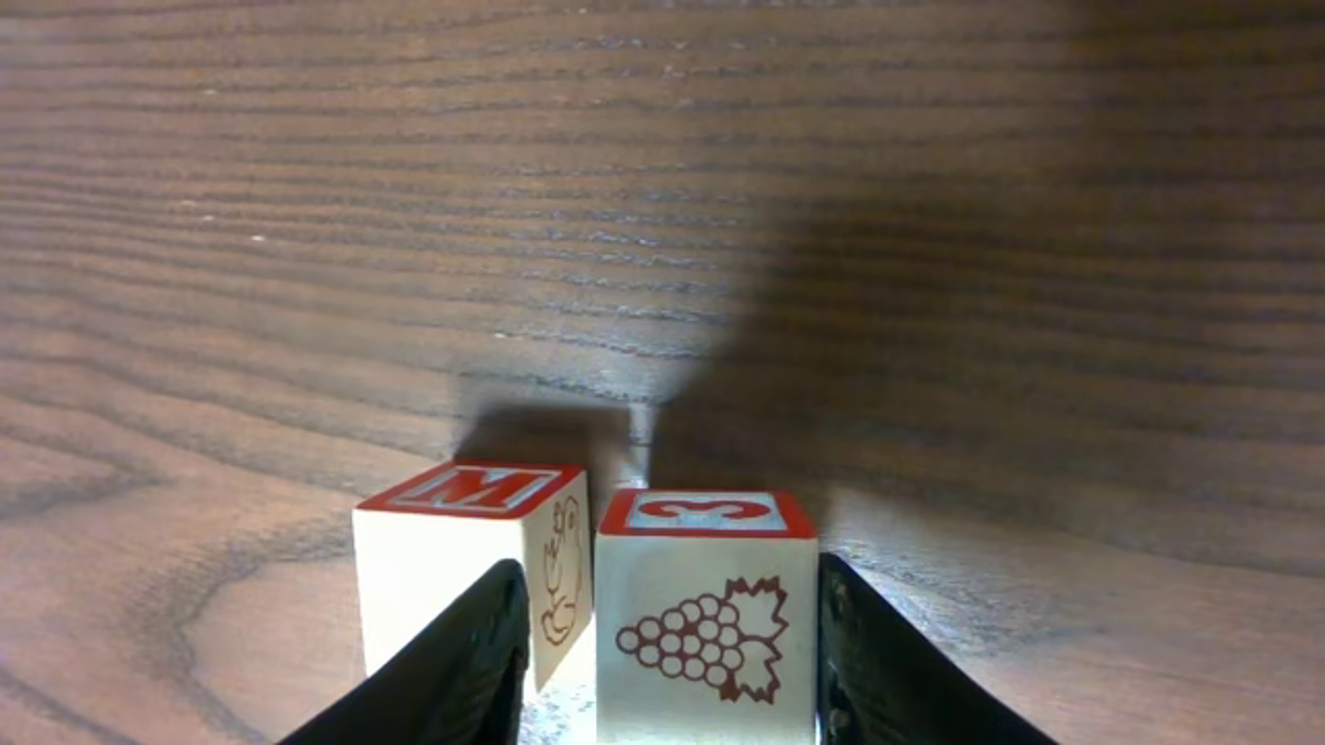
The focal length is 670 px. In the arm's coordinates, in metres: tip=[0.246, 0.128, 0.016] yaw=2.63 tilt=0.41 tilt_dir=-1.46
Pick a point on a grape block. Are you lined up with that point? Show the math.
Grape block: at (694, 619)
Spot straight below the gripper: (654, 615)
Gap right in the picture ≈ 0.007 m
Gap up in the picture ≈ 0.003 m
Picture right, in the arm's axes = (cos(yaw), sin(yaw)) = (cos(2.63), sin(2.63)) = (-0.872, 0.490)
Picture up, in the arm's axes = (-sin(yaw), cos(yaw)) = (-0.490, -0.872)
Move = gap right · picture right + gap up · picture up = 0.007 · (-0.872, 0.490) + 0.003 · (-0.490, -0.872) = (-0.008, 0.001) m
New position = tip + move = (0.246, 0.128) + (-0.008, 0.001) = (0.238, 0.129) m
Distance to move = √((-0.008)² + 0.001²) = 0.008 m
Lined up (within 0.02 m)? 0.008 < 0.02, so yes
